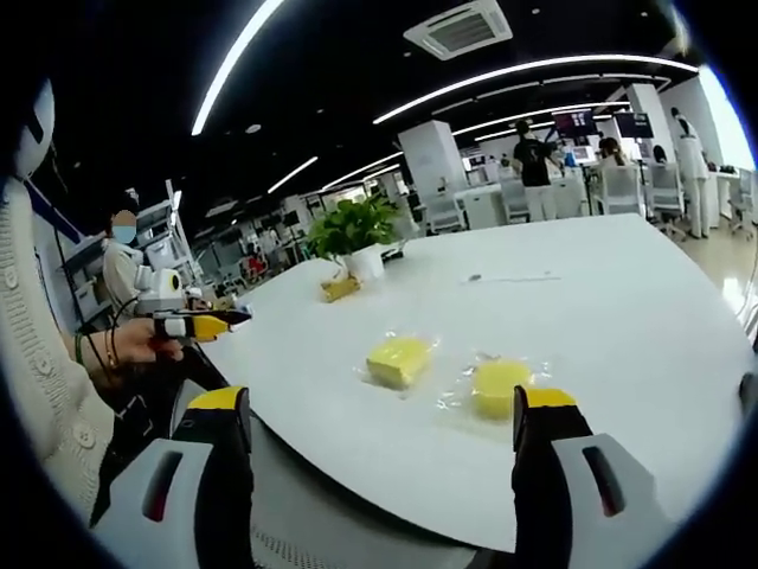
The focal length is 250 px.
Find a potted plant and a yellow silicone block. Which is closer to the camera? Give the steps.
Potted plant: pixel (346, 236), depth ≈ 91.6 cm
Yellow silicone block: pixel (396, 362), depth ≈ 39.0 cm
Depths: 39.0 < 91.6
Answer: yellow silicone block
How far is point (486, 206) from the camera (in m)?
3.071
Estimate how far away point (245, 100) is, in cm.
213.2
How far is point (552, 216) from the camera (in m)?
2.387
